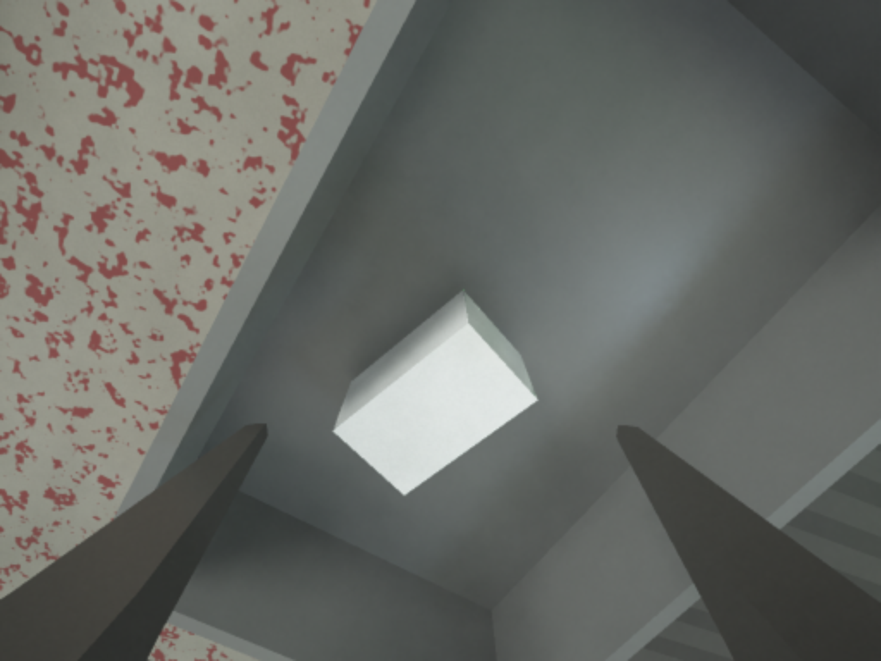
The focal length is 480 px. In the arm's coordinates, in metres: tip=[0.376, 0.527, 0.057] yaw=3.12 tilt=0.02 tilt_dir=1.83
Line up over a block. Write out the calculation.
Block: at (434, 395)
Where the gripper would land: (441, 407)
Error right in the image ≈ -0.002 m
Error up in the image ≈ 0.005 m
Image right, in the arm's axes = (cos(yaw), sin(yaw)) = (cos(3.12), sin(3.12)) = (-1.000, 0.022)
Image up, in the arm's axes = (-sin(yaw), cos(yaw)) = (-0.022, -1.000)
Move = error right * image right + error up * image up = -0.002 * (-1.000, 0.022) + 0.005 * (-0.022, -1.000) = (0.002, -0.005) m
Goal = tip + move = (0.376, 0.527) + (0.002, -0.005) = (0.378, 0.522) m
Length of the move = sqrt(0.002^2 + (-0.005)^2) = 0.005 m
Lined up before moving (within 0.02 m)? 0.005 < 0.02, so yes
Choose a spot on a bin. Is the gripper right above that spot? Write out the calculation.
Bin: at (618, 284)
Where the gripper would land: (441, 407)
Error right in the image ≈ 0.061 m
Error up in the image ≈ 0.029 m
Image right, in the arm's axes = (cos(yaw), sin(yaw)) = (cos(3.12), sin(3.12)) = (-1.000, 0.022)
Image up, in the arm's axes = (-sin(yaw), cos(yaw)) = (-0.022, -1.000)
Move = error right * image right + error up * image up = 0.061 * (-1.000, 0.022) + 0.029 * (-0.022, -1.000) = (-0.062, -0.028) m
Goal = tip + move = (0.376, 0.527) + (-0.062, -0.028) = (0.314, 0.499) m
Length of the move = sqrt((-0.062)^2 + (-0.028)^2) = 0.068 m
Lined up (within 0.02 m)? 0.068 >= 0.02, so no
